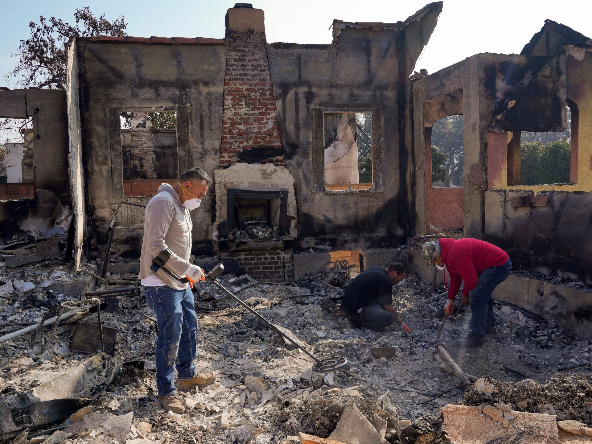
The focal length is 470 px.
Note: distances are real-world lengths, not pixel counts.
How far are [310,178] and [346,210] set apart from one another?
1.04 m

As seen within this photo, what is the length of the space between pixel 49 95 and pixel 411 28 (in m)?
7.43

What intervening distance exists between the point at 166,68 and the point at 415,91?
5.15 m

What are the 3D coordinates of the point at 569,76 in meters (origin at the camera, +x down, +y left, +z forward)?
(-2.71, -5.08, 9.02)

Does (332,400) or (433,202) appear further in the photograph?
(433,202)

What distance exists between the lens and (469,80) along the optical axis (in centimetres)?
835

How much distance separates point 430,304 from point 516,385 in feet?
11.6

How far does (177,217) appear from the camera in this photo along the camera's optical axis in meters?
3.93

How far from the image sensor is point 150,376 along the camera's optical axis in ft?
15.0

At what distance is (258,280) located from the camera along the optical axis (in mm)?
9604

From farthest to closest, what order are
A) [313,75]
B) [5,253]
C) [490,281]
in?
[313,75] → [5,253] → [490,281]

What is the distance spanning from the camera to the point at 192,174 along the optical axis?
406 centimetres

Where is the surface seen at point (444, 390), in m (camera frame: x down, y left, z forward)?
(1.62, -1.42, 4.60)

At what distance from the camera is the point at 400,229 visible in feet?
34.4

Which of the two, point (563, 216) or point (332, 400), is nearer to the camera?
point (332, 400)

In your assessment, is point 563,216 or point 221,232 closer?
point 563,216

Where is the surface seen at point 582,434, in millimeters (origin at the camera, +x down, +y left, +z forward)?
(1462, -1967, 3327)

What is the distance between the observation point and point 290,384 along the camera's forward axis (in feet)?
14.4

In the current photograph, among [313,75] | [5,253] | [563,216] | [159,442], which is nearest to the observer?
[159,442]

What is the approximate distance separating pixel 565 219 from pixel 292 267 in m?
5.07

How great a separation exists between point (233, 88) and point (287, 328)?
17.2 feet

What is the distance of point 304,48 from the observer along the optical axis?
982 centimetres

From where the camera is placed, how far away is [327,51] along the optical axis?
391 inches
